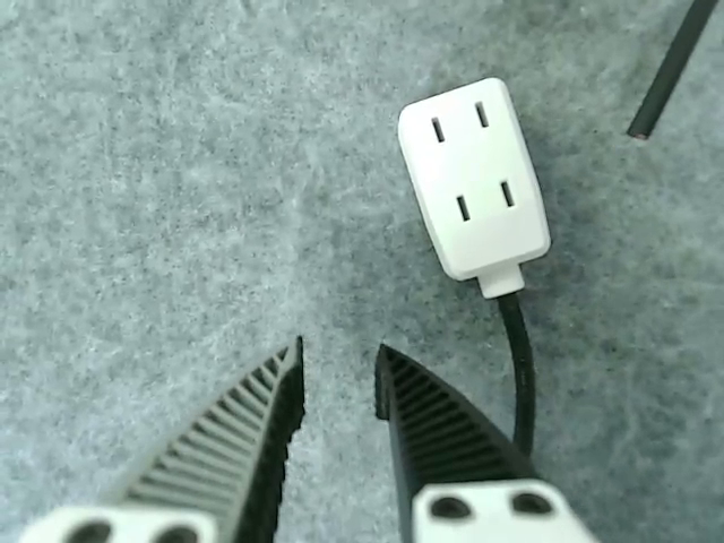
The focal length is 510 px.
### What depth does the camera see the white two-socket outlet at?
~0.123 metres

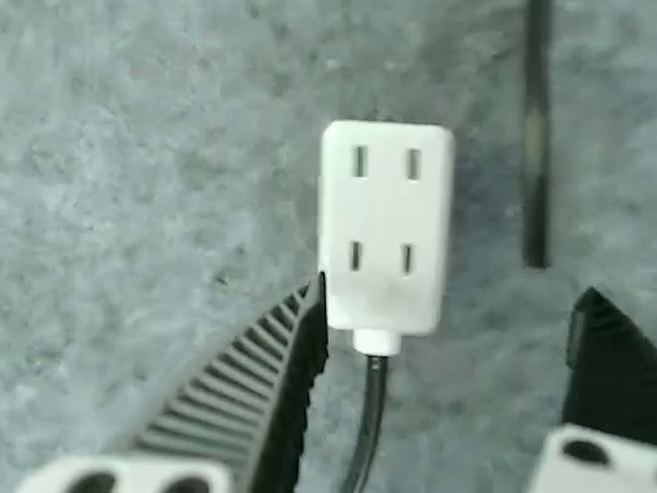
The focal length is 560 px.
### What depth does the camera see the white corded block at (385, 183) at?
~0.119 metres

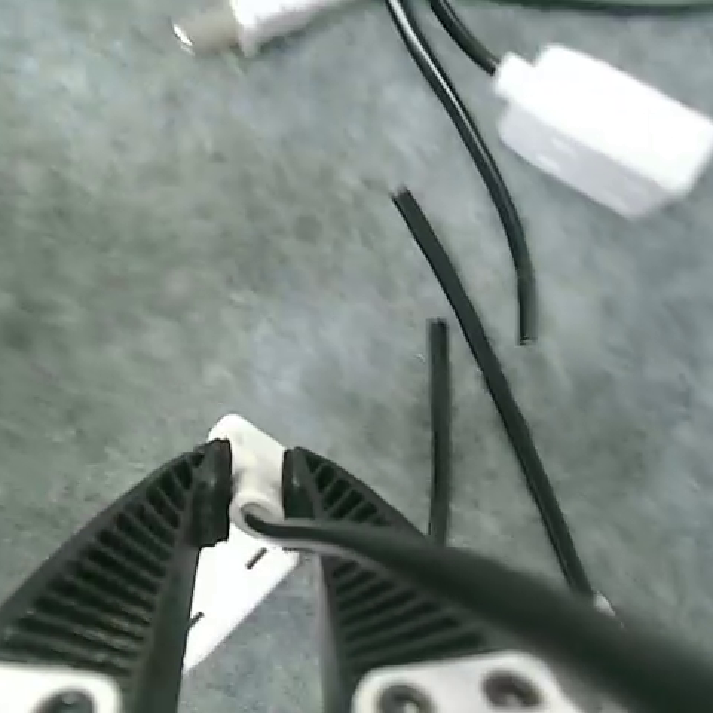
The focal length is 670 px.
### What depth does the camera see the small white plug at (600, 129) at?
~0.173 metres

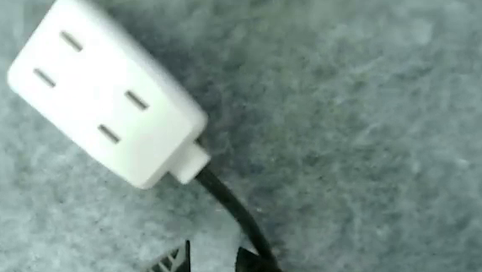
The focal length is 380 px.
### What depth does the camera see the white two-socket outlet at (81, 71) at?
~0.092 metres

